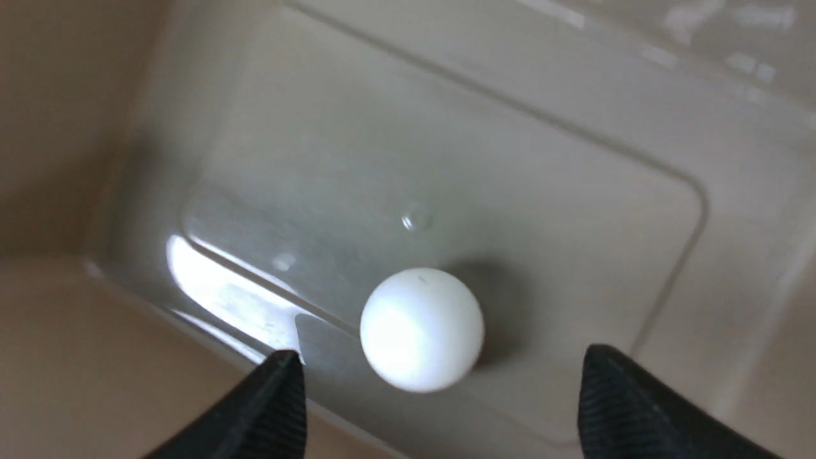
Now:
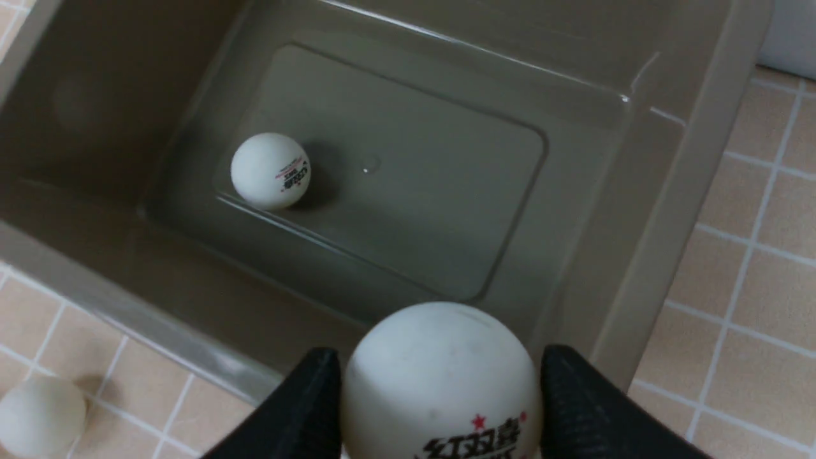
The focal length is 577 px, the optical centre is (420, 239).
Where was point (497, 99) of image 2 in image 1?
[628, 120]
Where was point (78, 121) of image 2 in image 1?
out of view
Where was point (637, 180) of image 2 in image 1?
out of view
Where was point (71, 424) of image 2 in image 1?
out of view
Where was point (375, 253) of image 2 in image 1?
hidden
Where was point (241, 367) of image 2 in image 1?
out of view
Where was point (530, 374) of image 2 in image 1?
on the gripper
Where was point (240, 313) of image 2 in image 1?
out of view
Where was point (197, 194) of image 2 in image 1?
[162, 240]
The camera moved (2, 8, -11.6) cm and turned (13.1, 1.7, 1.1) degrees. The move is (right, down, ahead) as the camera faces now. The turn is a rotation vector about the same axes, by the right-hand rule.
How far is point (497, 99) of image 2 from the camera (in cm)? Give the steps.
Same point in image 1: (628, 120)
Lens distortion: small
With the camera's turn undone = (628, 120) rotated by (-13.1, -1.7, -1.1) degrees = (604, 250)
Parallax in y = 250 - 99 = 151 px
Pixels from centre = 250 - 239 = 11 px
Depth = (focal length · move down - pixels from centre · move ahead) / parallax = (577 · 8 - 11 · (-11.6)) / 151 = (4616 - (-127.6)) / 151 = 4743.6 / 151 = 31.4 cm
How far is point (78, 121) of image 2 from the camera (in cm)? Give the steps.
Same point in image 1: out of view, so can't triangulate
Estimated depth ≈ 29.8 cm
